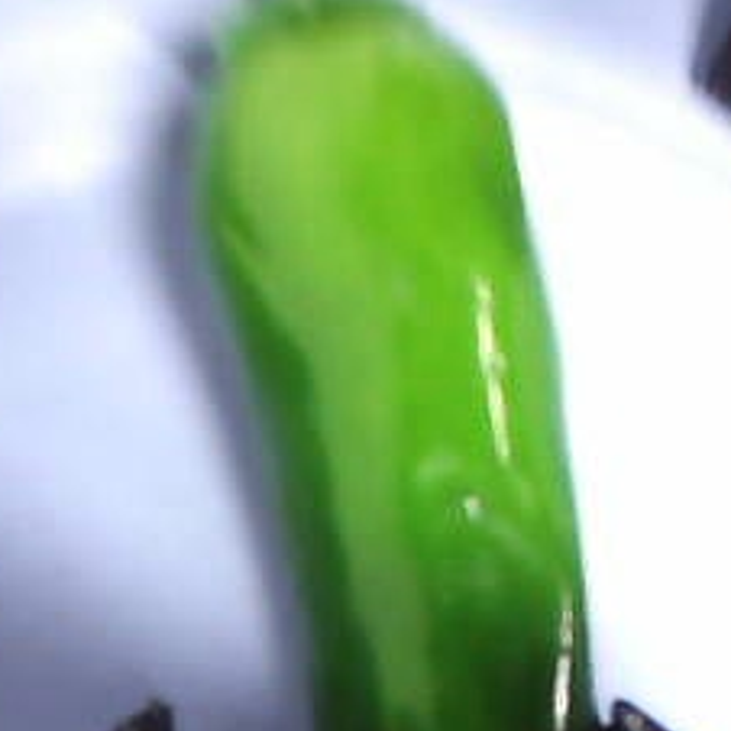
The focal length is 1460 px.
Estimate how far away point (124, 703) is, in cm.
17.6
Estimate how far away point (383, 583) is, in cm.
13.8
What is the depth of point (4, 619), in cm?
17.5
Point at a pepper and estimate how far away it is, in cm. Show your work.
Location: (360, 198)
Edges: (290, 540), (570, 505)
Size in pixels = √((570 − 290)² + (540 − 505)²) = 282 px
True size ≈ 2.8 cm
Depth = focal length × true size ÷ size in pixels = 1460 × 2.8 ÷ 282 = 14.5 cm
